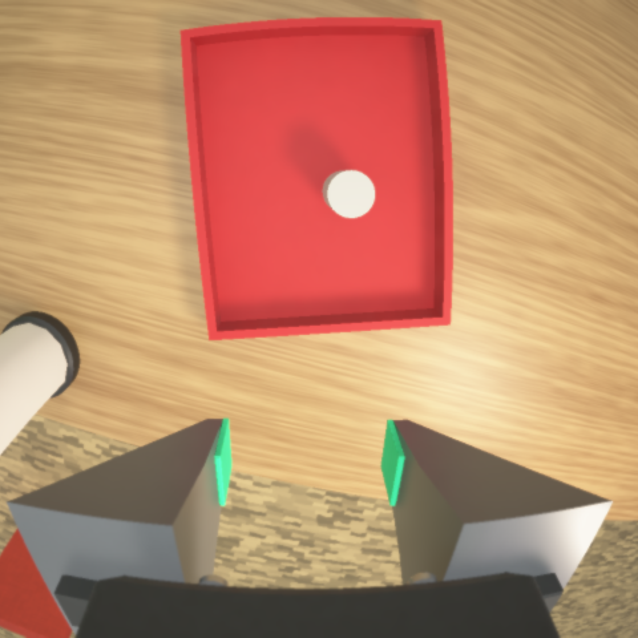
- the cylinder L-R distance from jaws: Right 0.038 m.
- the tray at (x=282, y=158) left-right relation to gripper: Left.
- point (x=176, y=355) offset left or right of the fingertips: Left 0.114 m.
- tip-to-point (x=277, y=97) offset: Left 0.018 m, up 0.123 m, forward 0.290 m.
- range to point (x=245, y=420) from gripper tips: 0.333 m.
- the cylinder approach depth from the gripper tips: 0.240 m.
